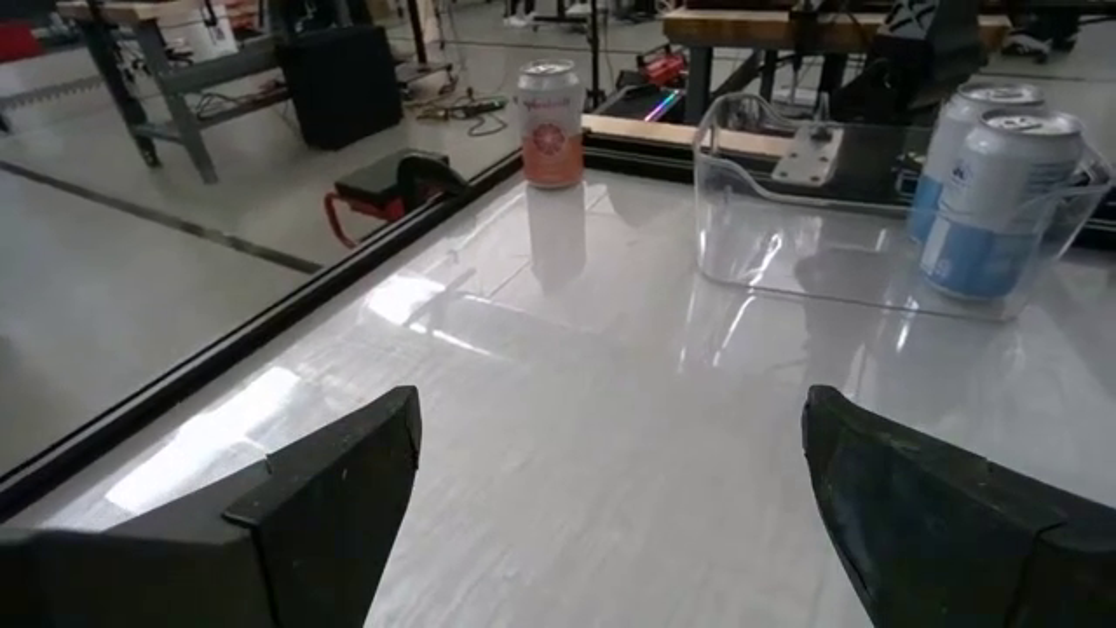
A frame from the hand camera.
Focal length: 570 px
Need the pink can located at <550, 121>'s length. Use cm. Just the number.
13.1

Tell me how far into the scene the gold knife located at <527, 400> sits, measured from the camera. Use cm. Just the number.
Gold knife not found.

